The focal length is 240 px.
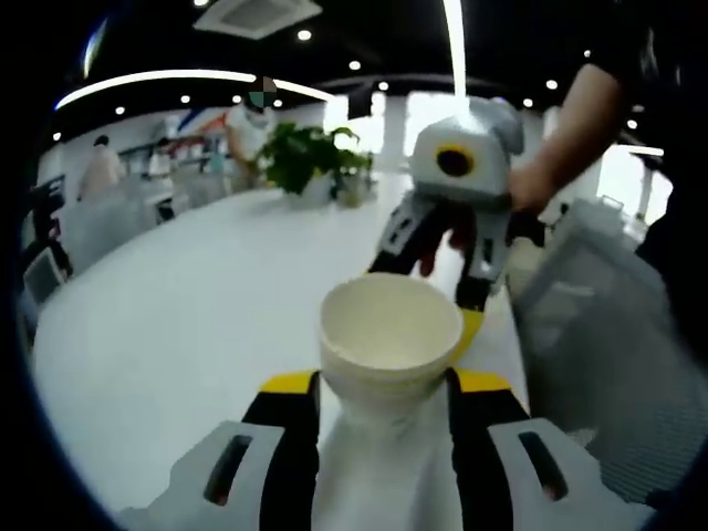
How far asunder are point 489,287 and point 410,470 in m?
0.148

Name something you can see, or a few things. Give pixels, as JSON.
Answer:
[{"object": "paper cup", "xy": [387, 332]}]

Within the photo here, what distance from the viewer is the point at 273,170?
25.81 inches

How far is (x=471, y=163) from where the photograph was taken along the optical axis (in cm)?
13.4

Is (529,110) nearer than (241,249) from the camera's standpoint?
No

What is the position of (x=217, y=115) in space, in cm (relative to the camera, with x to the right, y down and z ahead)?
(-364.4, -354.1, 348.1)

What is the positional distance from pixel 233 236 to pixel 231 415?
49.4cm

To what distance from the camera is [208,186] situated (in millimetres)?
1958

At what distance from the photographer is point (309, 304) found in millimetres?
302

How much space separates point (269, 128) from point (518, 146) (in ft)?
5.523

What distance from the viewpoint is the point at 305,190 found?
0.714 metres

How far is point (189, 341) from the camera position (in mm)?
214

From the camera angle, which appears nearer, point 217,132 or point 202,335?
point 202,335

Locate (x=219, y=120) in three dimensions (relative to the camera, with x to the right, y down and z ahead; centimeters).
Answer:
(-355.2, -340.1, 352.4)

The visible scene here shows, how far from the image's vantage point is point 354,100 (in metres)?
1.828

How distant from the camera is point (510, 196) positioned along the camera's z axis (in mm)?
166

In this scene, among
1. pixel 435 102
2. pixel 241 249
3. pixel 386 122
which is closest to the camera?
pixel 241 249

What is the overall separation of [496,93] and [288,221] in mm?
5482
